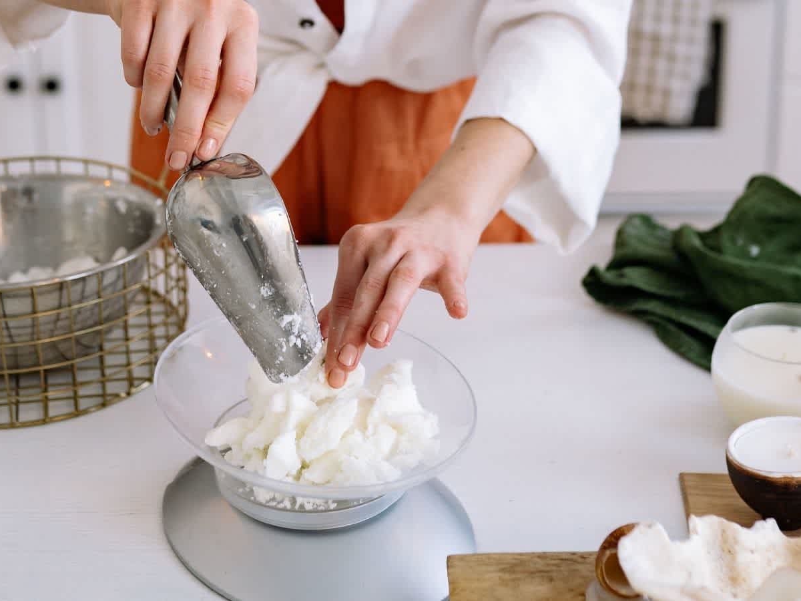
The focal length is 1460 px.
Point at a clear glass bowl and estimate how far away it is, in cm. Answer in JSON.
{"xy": [289, 504], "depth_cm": 91.9}
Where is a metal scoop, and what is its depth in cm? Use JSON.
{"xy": [245, 256], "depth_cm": 87.4}
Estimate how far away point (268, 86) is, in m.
1.307
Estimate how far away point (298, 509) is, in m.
0.917
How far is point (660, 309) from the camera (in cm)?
118.2
